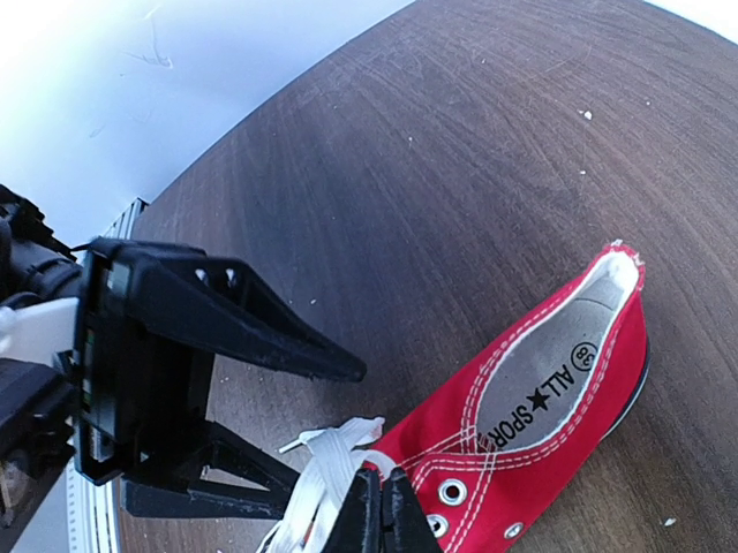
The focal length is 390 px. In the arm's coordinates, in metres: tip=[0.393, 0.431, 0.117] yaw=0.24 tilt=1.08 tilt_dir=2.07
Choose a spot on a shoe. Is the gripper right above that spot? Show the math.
Shoe: pixel (562, 356)
Where the gripper would land: (429, 488)
Gap right in the picture ≈ 0.053 m
Gap up in the picture ≈ 0.051 m
Picture right, in the arm's axes = (cos(yaw), sin(yaw)) = (cos(0.24), sin(0.24)) = (0.971, 0.238)
Picture up, in the arm's axes = (-sin(yaw), cos(yaw)) = (-0.238, 0.971)
Move = gap right × picture right + gap up × picture up = 0.053 × (0.971, 0.238) + 0.051 × (-0.238, 0.971) = (0.039, 0.062) m
New position = tip + move = (0.393, 0.431) + (0.039, 0.062) = (0.432, 0.493) m
Length of the move = √(0.039² + 0.062²) = 0.073 m
Lined up (within 0.02 m)? 0.073 ≥ 0.02, so no
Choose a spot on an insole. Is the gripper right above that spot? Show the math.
Insole: pixel (536, 385)
Where the gripper would land: (429, 488)
Gap right in the picture ≈ 0.039 m
Gap up in the picture ≈ 0.042 m
Picture right, in the arm's axes = (cos(yaw), sin(yaw)) = (cos(0.24), sin(0.24)) = (0.971, 0.238)
Picture up, in the arm's axes = (-sin(yaw), cos(yaw)) = (-0.238, 0.971)
Move = gap right × picture right + gap up × picture up = 0.039 × (0.971, 0.238) + 0.042 × (-0.238, 0.971) = (0.028, 0.050) m
New position = tip + move = (0.393, 0.431) + (0.028, 0.050) = (0.421, 0.481) m
Length of the move = √(0.028² + 0.050²) = 0.057 m
Lined up (within 0.02 m)? 0.057 ≥ 0.02, so no
